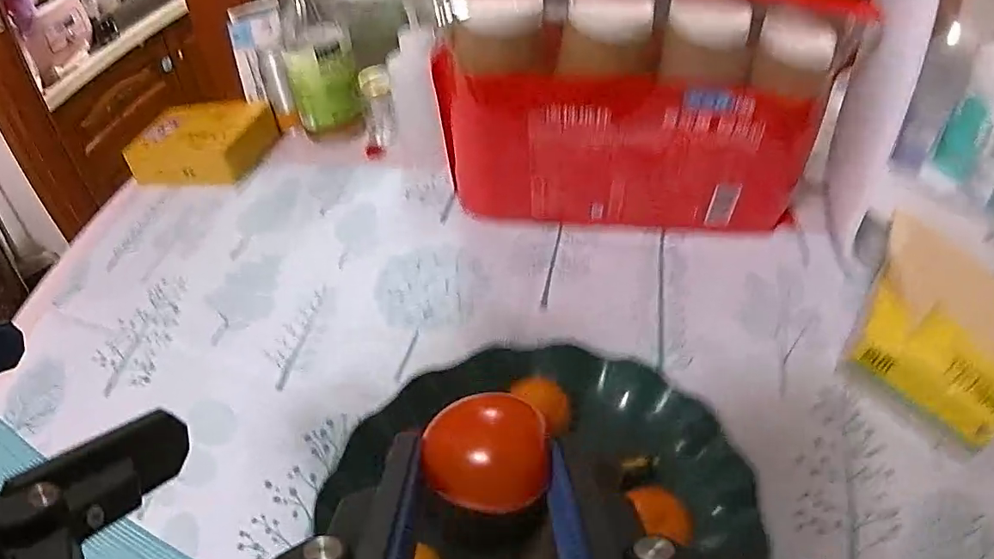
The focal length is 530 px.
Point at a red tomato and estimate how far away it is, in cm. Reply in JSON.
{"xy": [483, 465], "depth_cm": 10.3}
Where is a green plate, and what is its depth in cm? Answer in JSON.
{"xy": [707, 426], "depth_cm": 27.2}
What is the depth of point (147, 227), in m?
0.47
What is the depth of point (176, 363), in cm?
35.5
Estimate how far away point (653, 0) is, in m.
0.27
